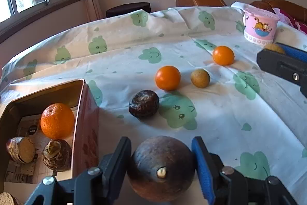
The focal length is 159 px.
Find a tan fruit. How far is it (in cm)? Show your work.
Location: (199, 77)
Endpoints: (190, 78), (210, 78)
Size in pixels = 210 - 190 = 20 px
Physical size ≈ 2.8 cm
Distance from the camera = focal length · physical size / size in pixels = 159 · 2.8 / 20 = 22.3 cm
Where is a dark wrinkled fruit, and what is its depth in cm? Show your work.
Location: (143, 104)
Endpoints: (133, 116), (155, 93)
Size in pixels = √((155 - 133)² + (116 - 93)²) = 32 px
Physical size ≈ 3.7 cm
Distance from the camera = focal length · physical size / size in pixels = 159 · 3.7 / 32 = 18.4 cm
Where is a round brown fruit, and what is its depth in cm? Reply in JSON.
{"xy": [161, 169], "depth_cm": 8.5}
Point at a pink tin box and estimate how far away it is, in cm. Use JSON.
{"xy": [85, 120], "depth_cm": 14.5}
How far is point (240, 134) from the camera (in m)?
0.158
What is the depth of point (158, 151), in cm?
9.4
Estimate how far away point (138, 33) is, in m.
0.342
